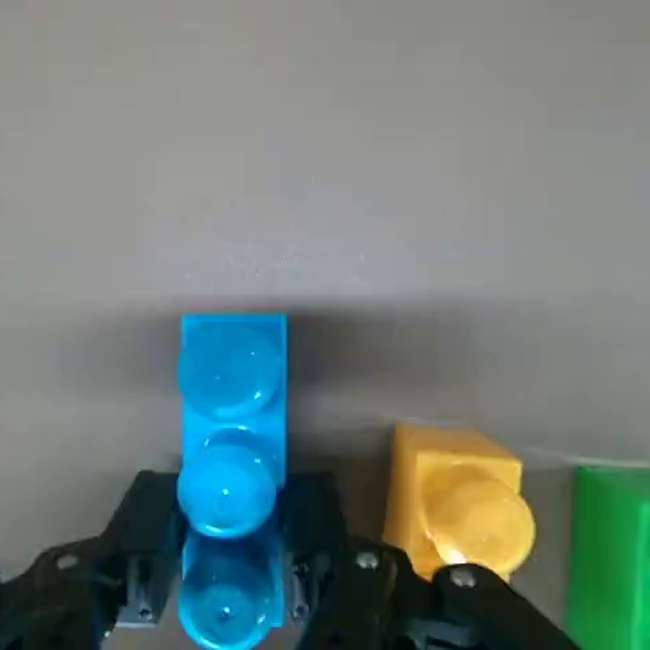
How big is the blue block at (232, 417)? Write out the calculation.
Real size ≈ 6.0 cm
Opposite edges: (231, 538), (233, 314)
Size in the image = √((233 − 231)² + (538 − 314)²) = 224 px
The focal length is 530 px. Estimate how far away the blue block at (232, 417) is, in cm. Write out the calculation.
Depth = focal length × real size ÷ size in the image = 530 × 6.0 ÷ 224 = 14.2 cm
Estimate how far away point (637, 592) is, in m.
0.153
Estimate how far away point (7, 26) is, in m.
0.191
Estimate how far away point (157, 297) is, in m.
0.192
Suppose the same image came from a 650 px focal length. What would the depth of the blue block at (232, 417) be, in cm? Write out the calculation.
Depth = focal length × real size ÷ size in the image = 650 × 6.0 ÷ 224 = 17.4 cm
